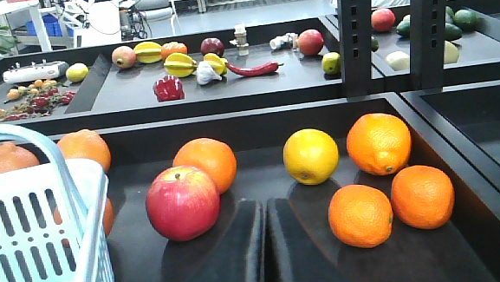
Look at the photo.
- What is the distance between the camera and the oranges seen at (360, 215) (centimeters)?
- 48.0 cm
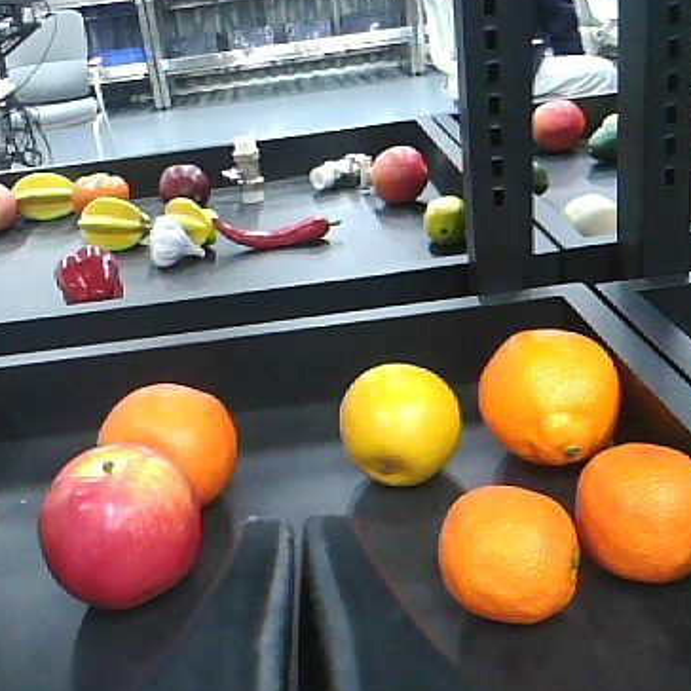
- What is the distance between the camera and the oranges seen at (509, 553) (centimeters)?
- 48.0 cm
